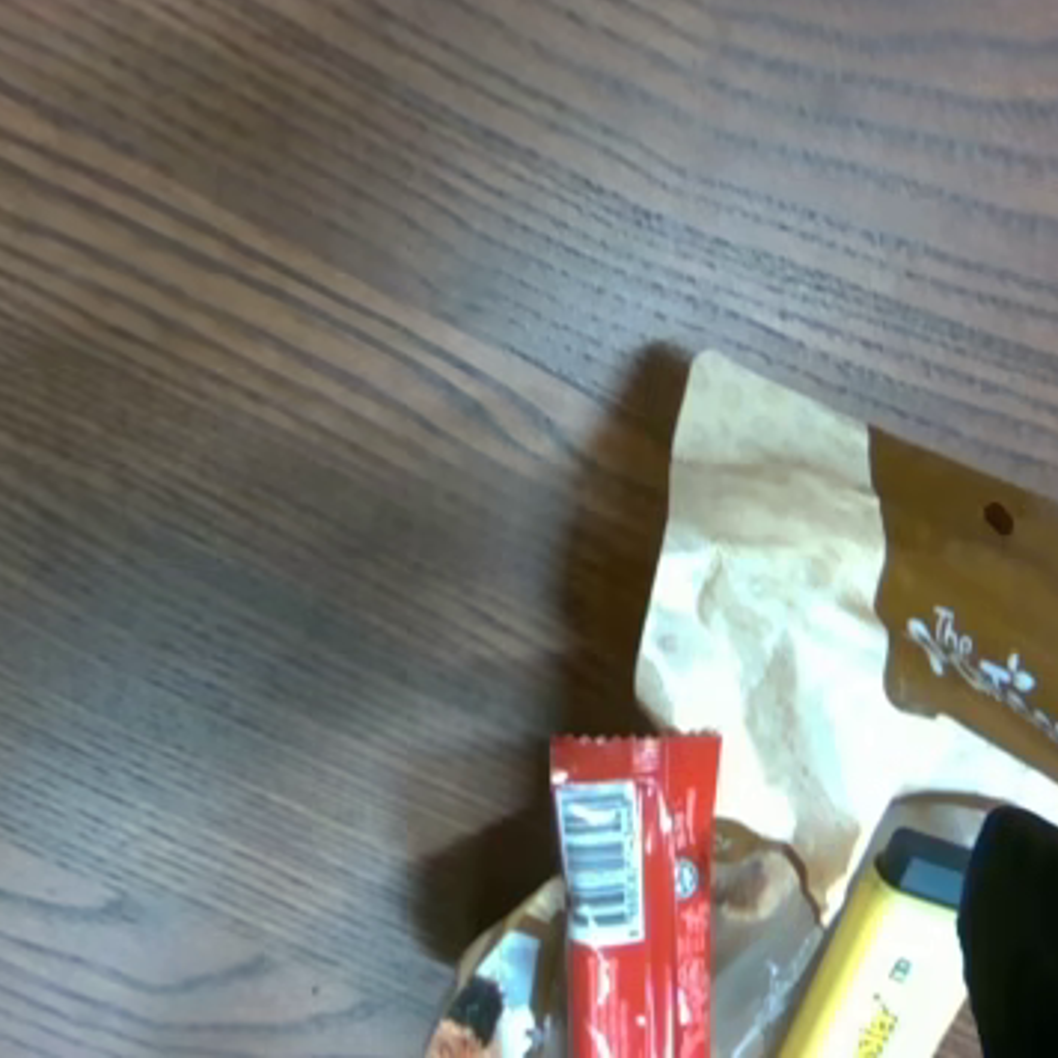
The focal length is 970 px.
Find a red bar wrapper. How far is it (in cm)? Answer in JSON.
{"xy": [634, 786], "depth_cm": 18.9}
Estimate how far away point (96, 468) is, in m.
0.22
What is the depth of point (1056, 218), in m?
0.21
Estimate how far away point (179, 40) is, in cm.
19.7
